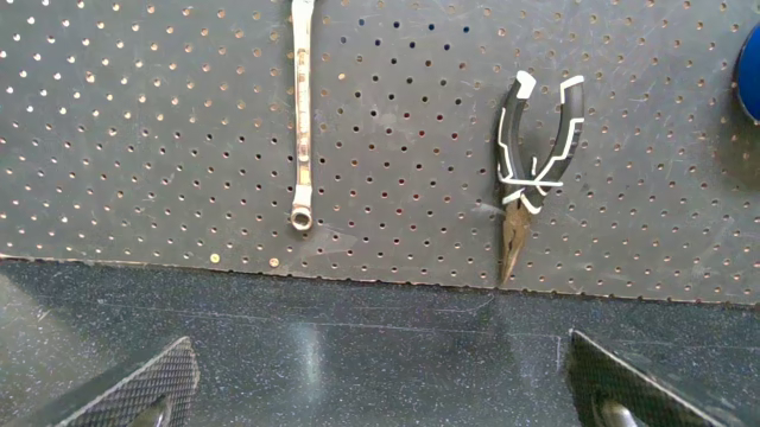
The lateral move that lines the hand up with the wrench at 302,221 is seven centimetres to the left.
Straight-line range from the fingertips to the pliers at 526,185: twenty-two centimetres.
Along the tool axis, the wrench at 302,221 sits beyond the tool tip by twenty-one centimetres.
